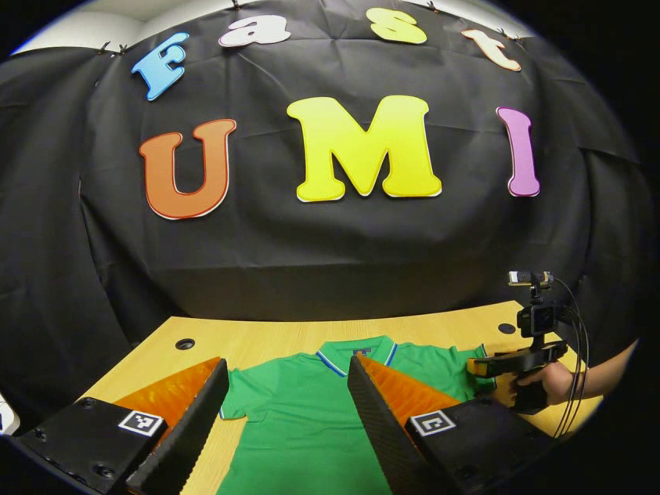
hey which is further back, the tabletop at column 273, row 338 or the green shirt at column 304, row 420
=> tabletop
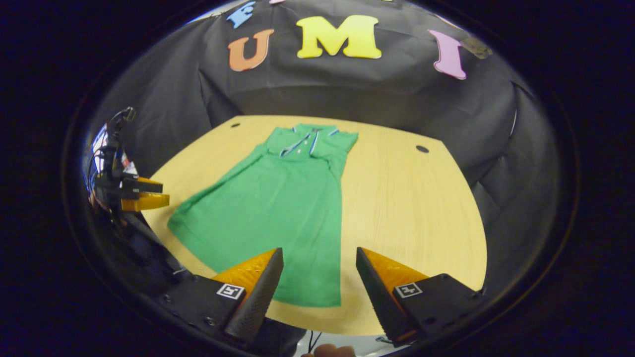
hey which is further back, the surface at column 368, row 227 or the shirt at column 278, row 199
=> shirt at column 278, row 199
